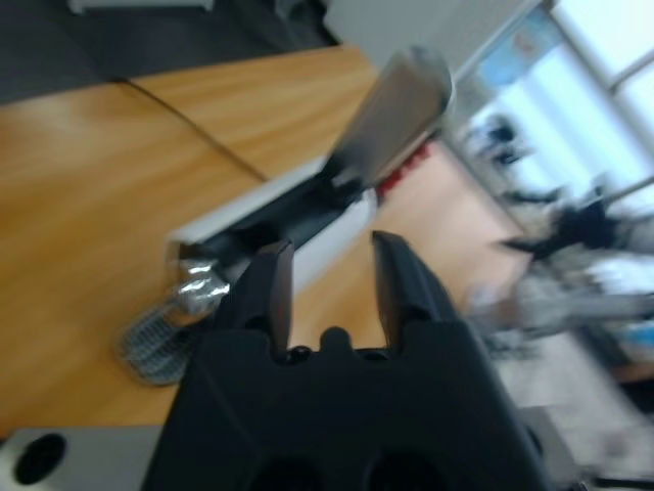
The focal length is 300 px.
Operator: Distance from camera: which is greater, the point at [594, 130] or the point at [90, 120]?
Robot: The point at [594, 130].
Operator: Which sits in front relative to the camera, the point at [78, 155] or the point at [484, 142]?
Robot: The point at [78, 155].
Operator: Does the camera see the point at [42, 169] from a shorter distance than the point at [286, 127]? Reply YES or NO.
Robot: YES.
Operator: Is the point at [130, 368] in excess of 60 centimetres from the lens? Reply YES or NO.
Robot: NO.
